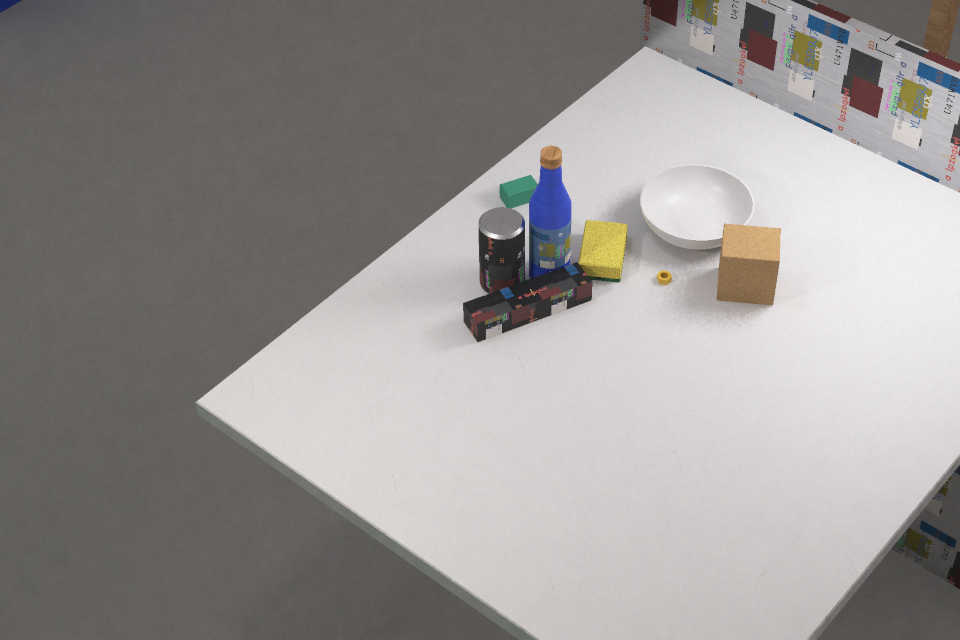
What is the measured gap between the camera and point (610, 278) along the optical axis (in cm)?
240.1

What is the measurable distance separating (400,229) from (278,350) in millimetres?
1488

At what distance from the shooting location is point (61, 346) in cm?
354.7

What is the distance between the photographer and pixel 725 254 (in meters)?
2.313

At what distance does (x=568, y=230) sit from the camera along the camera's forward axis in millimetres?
2335

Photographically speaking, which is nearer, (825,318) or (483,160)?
(825,318)

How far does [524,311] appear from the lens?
232.6 centimetres

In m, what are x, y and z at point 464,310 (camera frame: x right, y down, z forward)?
(-0.022, -0.013, 2.331)

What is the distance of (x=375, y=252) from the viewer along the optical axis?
3.733 metres

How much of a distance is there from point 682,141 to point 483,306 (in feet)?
1.681

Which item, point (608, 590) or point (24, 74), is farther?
point (24, 74)

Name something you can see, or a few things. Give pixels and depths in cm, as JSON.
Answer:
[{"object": "bottle", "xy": [549, 217], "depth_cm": 229.8}]

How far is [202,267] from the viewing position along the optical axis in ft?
12.170

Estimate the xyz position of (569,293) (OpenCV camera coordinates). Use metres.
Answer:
(0.127, -0.038, 2.345)

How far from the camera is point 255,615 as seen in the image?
3.059 m

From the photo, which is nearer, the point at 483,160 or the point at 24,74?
the point at 483,160

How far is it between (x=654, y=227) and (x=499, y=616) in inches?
26.74

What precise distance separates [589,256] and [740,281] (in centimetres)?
22.1
